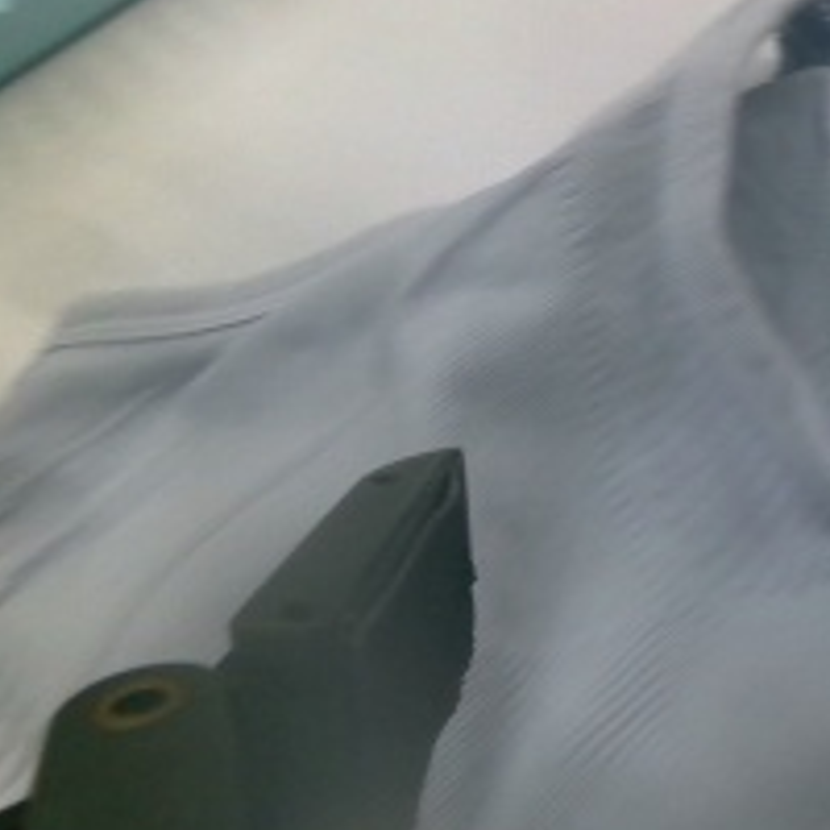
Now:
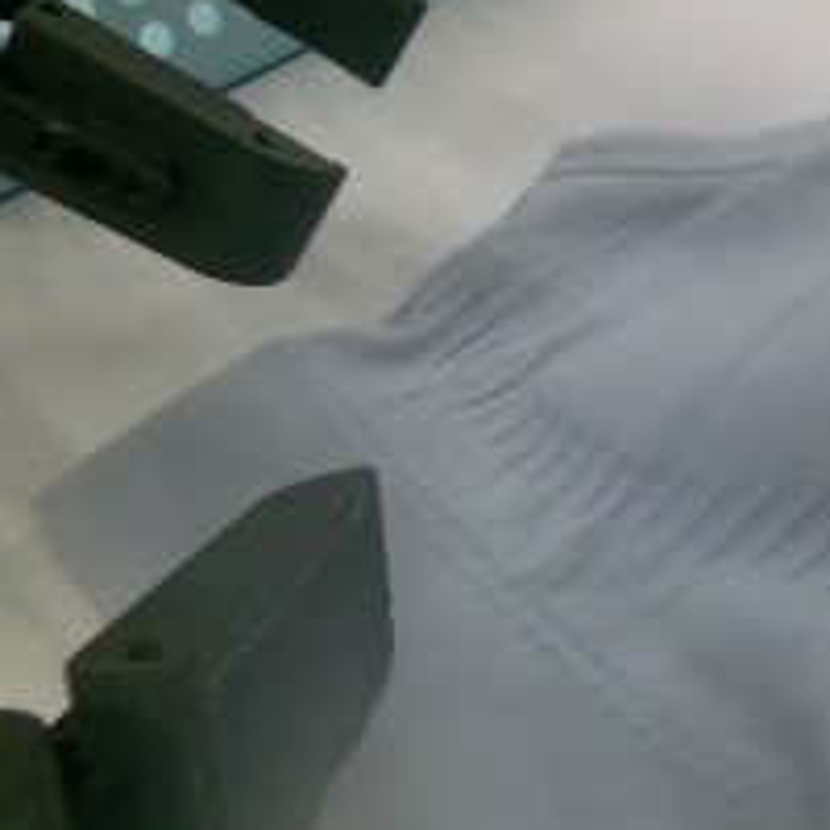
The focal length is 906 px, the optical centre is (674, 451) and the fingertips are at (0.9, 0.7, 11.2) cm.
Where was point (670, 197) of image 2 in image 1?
[164, 366]
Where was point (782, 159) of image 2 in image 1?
[270, 311]
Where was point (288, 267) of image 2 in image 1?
out of view
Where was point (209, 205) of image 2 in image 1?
out of view
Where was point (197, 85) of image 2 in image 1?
out of view
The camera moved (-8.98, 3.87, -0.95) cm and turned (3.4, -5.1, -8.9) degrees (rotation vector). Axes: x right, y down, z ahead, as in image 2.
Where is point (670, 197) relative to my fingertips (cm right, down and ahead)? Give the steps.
In image 1: (164, 366)
Lens distortion: small
With the camera's turn undone = (164, 366) rotated by (-3.4, 5.1, 8.9) degrees = (282, 354)
Disparity in x = 282 − 670 = -388 px
Pixels from centre = 282 − 674 = -392 px
Depth = (focal length × move right − pixels from centre × move ahead) / disparity = (906 × (-8.98) − (-392) × (-0.95)) / (-388) = (-8135.88 − 372.4) / (-388) = -8508.28 / (-388) = 21.9 cm
Right of the camera = (x − centre x) × depth / focal length = (670 − 674) × 21.9 / 906 = -0.1 cm
Down from the camera = (y − centre y) × depth / focal length = (197 − 451) × 21.9 / 906 = -6.1 cm
Offset = (right, down, depth) − fingertips = (-0.1, -6.1, 21.9) − (0.9, 0.7, 11.2) = (-1.0, -6.8, 10.7) cm
Would closing now pinch that exact spot? no
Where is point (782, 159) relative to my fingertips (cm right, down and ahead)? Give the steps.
In image 1: (270, 311)
Lens distortion: small
With the camera's turn undone = (270, 311) rotated by (-3.4, 5.1, 8.9) degrees = (387, 317)
Disparity in x = 387 − 782 = -395 px
Pixels from centre = 387 − 674 = -287 px
Depth = (focal length × move right − pixels from centre × move ahead) / disparity = (906 × (-8.98) − (-287) × (-0.95)) / (-395) = (-8135.88 − 272.65) / (-395) = -8408.53 / (-395) = 21.3 cm
Right of the camera = (x − centre x) × depth / focal length = (782 − 674) × 21.3 / 906 = 2.5 cm
Down from the camera = (y − centre y) × depth / focal length = (159 − 451) × 21.3 / 906 = -6.9 cm
Offset = (right, down, depth) − fingertips = (2.5, -6.9, 21.3) − (0.9, 0.7, 11.2) = (1.6, -7.6, 10.1) cm
Would closing now pinch that exact spot? no
